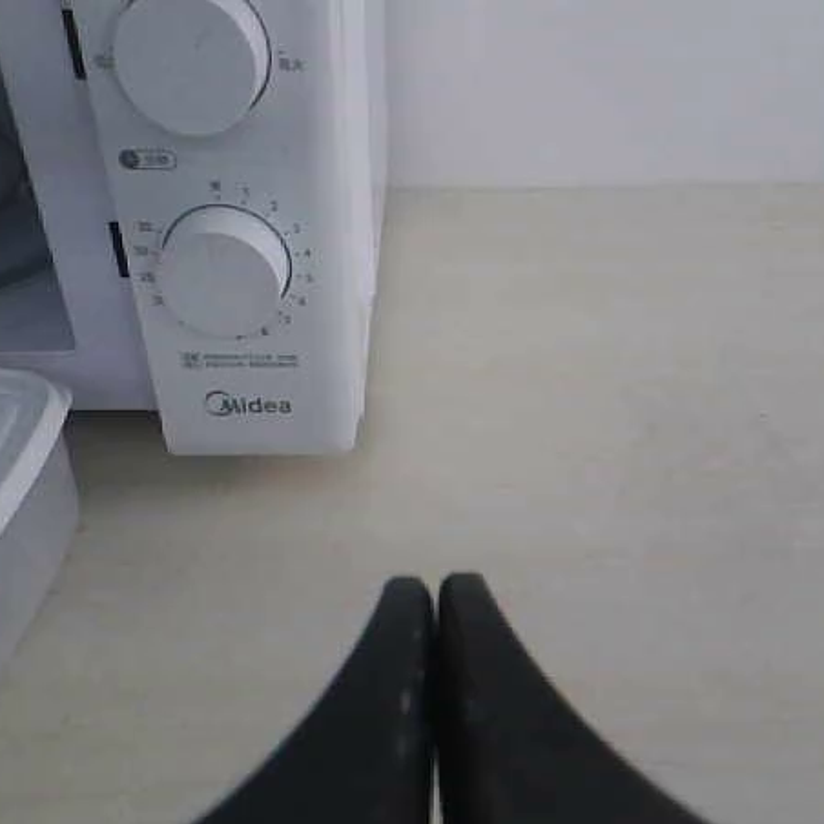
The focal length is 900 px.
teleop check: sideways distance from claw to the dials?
left by 0.072 m
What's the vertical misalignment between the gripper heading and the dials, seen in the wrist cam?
up by 0.002 m
